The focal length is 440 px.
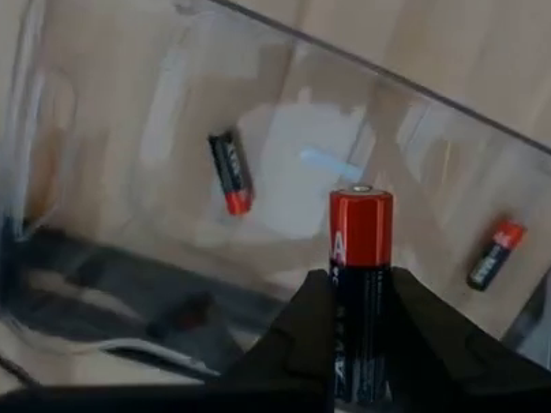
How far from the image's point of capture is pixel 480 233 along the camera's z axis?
25.9 centimetres

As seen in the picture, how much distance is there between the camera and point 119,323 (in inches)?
11.62

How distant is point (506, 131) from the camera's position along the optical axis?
238 mm

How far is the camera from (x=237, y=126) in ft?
0.84

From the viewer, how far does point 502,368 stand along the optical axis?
0.06 m

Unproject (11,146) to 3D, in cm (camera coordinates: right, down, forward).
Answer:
(-15.9, -3.6, 28.1)

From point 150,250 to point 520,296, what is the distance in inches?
9.51

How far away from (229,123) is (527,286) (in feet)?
0.69

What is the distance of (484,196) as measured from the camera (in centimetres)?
25.1

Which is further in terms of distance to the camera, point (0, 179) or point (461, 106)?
point (0, 179)

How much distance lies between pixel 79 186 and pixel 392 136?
19.3cm

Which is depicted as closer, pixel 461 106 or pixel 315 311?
pixel 315 311

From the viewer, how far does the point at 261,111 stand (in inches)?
9.87

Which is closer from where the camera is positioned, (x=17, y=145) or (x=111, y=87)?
(x=111, y=87)

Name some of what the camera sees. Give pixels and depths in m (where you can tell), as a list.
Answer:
- clear tray [284,49]
- red-and-black battery [362,232]: 0.090 m

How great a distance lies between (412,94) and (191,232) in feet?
0.52

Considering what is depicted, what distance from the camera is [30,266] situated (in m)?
0.30

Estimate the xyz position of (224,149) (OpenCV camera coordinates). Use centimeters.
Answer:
(-2.8, -3.2, 25.4)
